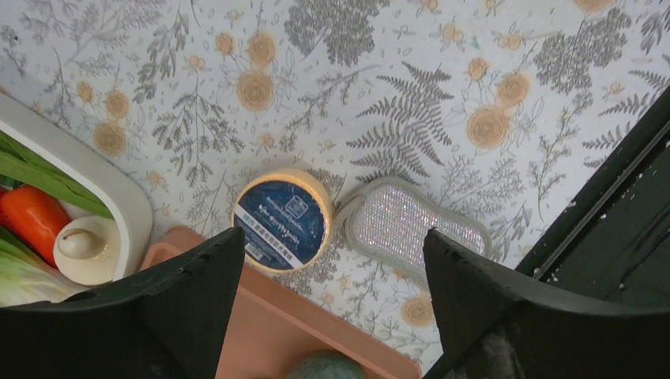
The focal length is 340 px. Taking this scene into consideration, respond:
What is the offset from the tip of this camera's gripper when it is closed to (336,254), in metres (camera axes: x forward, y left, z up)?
(0.235, -0.002, -0.051)

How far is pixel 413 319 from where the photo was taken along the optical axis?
1.286 feet

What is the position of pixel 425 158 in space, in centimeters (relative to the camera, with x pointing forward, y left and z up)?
(34.8, -9.1, 3.6)

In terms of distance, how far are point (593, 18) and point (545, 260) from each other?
0.776 feet

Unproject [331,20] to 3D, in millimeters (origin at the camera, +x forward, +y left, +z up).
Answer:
(328, 5, 167)

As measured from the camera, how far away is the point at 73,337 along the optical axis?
0.05 metres

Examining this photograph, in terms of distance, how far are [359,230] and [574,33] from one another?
27.1 cm

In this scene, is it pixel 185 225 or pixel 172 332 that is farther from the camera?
pixel 185 225

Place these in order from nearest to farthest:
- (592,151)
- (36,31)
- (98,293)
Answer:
(98,293)
(592,151)
(36,31)

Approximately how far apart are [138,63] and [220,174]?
14.4 cm

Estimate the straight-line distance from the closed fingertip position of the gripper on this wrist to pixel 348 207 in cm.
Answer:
19.6

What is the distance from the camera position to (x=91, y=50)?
36.2 centimetres

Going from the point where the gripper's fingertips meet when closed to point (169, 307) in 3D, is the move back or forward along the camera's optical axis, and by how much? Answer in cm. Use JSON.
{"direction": "back", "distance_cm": 6.5}

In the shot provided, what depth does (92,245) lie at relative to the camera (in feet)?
1.15

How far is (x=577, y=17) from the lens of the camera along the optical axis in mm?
302

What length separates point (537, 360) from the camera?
2.52 inches

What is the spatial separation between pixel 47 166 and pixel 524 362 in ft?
1.43

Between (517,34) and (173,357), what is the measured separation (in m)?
0.36

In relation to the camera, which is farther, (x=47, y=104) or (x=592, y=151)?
(x=47, y=104)

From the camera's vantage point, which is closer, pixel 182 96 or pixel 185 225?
pixel 182 96

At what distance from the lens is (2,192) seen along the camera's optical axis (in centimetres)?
38.8

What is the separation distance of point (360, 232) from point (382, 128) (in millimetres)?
109

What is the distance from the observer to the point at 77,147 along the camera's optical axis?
36.5 cm

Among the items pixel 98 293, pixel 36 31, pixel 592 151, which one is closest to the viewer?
pixel 98 293

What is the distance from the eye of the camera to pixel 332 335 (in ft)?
1.23

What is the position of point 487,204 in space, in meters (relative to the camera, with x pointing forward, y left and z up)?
(0.351, -0.157, -0.012)

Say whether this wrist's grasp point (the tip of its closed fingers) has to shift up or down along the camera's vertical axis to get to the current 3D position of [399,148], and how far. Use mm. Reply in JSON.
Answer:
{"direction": "up", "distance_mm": 64}
